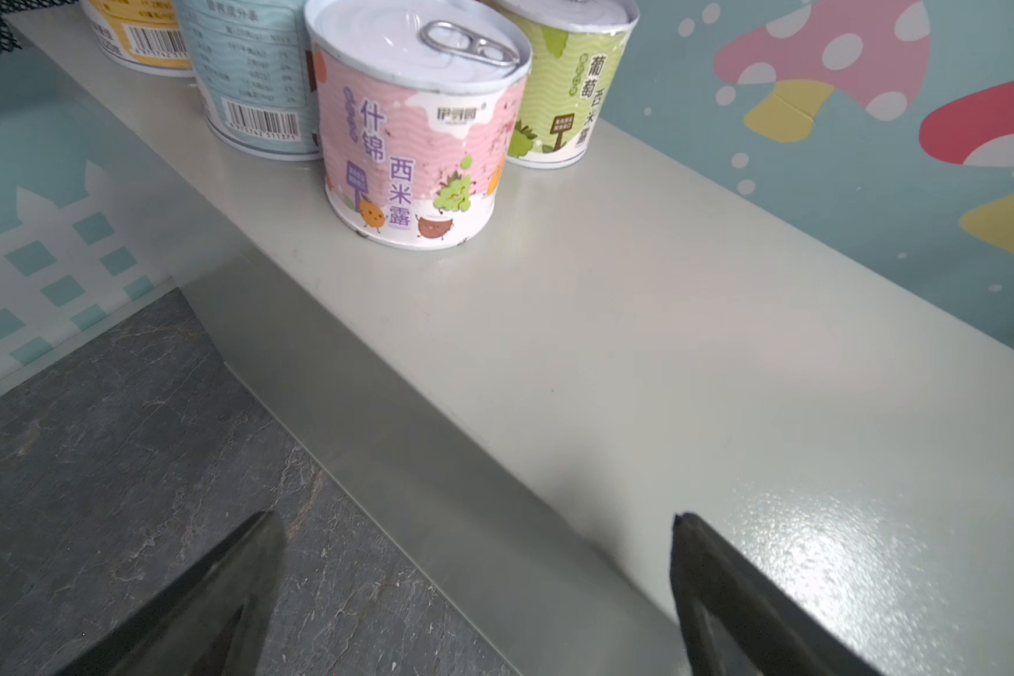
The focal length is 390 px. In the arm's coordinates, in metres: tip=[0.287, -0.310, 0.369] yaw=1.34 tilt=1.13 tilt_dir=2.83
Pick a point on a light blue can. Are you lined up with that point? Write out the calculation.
Light blue can: at (242, 26)
Spot straight below the gripper: (411, 615)
Error right in the image ≈ -0.085 m
Error up in the image ≈ 0.139 m
Image right, in the arm's axes = (cos(yaw), sin(yaw)) = (cos(1.34), sin(1.34)) = (0.229, 0.973)
Image up, in the arm's axes = (-sin(yaw), cos(yaw)) = (-0.973, 0.229)
Move = error right * image right + error up * image up = -0.085 * (0.229, 0.973) + 0.139 * (-0.973, 0.229) = (-0.155, -0.051) m
Target = tip + move = (0.287, -0.310) + (-0.155, -0.051) = (0.132, -0.361) m
Distance to move = sqrt((-0.155)^2 + (-0.051)^2) = 0.163 m
Lined up (within 0.02 m)? 0.163 >= 0.02, so no
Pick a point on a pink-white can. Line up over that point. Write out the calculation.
Pink-white can: at (421, 57)
Spot straight below the gripper: (411, 615)
Error right in the image ≈ -0.023 m, ignoring height (the point only appears right of the landing spot because of the viewpoint)
Error up in the image ≈ 0.116 m
Image right, in the arm's axes = (cos(yaw), sin(yaw)) = (cos(1.34), sin(1.34)) = (0.229, 0.973)
Image up, in the arm's axes = (-sin(yaw), cos(yaw)) = (-0.973, 0.229)
Move = error right * image right + error up * image up = -0.023 * (0.229, 0.973) + 0.116 * (-0.973, 0.229) = (-0.118, 0.004) m
Target = tip + move = (0.287, -0.310) + (-0.118, 0.004) = (0.169, -0.306) m
Distance to move = sqrt((-0.118)^2 + 0.004^2) = 0.118 m
Lined up to begin with (within 0.02 m)? 0.118 >= 0.02, so no
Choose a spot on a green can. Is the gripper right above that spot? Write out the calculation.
Green can: at (576, 18)
Spot straight below the gripper: (411, 615)
Error right in the image ≈ 0.037 m
Error up in the image ≈ 0.170 m
Image right, in the arm's axes = (cos(yaw), sin(yaw)) = (cos(1.34), sin(1.34)) = (0.229, 0.973)
Image up, in the arm's axes = (-sin(yaw), cos(yaw)) = (-0.973, 0.229)
Move = error right * image right + error up * image up = 0.037 * (0.229, 0.973) + 0.170 * (-0.973, 0.229) = (-0.157, 0.075) m
Target = tip + move = (0.287, -0.310) + (-0.157, 0.075) = (0.130, -0.235) m
Distance to move = sqrt((-0.157)^2 + 0.075^2) = 0.174 m
Lined up (within 0.02 m)? 0.174 >= 0.02, so no
